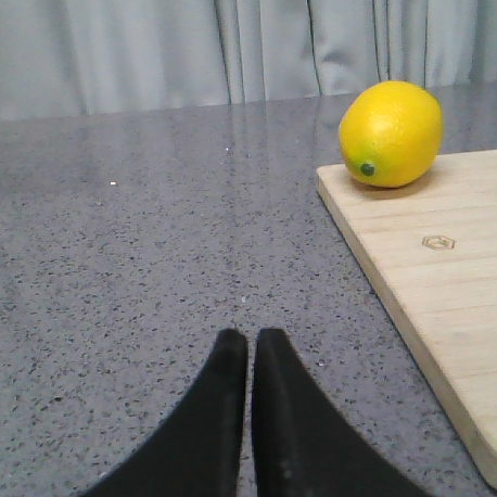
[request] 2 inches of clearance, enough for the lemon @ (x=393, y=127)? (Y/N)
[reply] N
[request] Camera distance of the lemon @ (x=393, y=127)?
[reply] 13.0 inches
